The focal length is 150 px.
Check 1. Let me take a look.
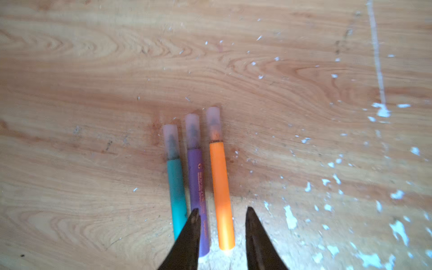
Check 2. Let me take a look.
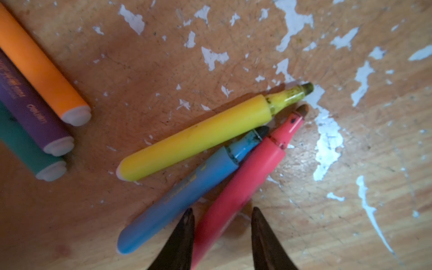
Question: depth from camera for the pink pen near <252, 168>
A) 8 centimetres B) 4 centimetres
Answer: A

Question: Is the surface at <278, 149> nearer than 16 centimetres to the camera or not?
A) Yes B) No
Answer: A

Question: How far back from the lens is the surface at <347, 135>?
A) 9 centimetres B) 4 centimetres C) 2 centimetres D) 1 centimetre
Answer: A

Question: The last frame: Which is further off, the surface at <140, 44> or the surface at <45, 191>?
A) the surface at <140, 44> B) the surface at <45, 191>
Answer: B

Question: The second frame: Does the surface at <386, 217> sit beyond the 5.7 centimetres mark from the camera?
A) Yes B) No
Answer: A

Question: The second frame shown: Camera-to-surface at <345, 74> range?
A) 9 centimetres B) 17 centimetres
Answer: A

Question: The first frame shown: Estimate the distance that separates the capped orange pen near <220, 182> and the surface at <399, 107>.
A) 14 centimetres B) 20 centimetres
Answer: B

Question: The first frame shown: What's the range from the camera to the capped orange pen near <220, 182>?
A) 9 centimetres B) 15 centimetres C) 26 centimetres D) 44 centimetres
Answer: B

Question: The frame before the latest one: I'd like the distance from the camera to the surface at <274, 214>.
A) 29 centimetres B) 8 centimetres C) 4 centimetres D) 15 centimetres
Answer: D

